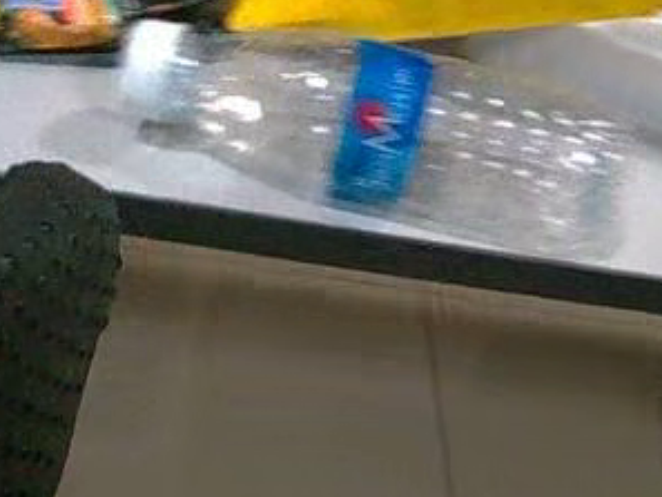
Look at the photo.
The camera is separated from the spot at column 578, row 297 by 29.8cm.
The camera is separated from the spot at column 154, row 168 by 28.2cm.
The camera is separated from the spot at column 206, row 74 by 29.0cm.
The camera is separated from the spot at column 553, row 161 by 29.8cm.
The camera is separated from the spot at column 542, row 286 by 29.4cm.
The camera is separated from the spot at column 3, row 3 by 30.0cm.
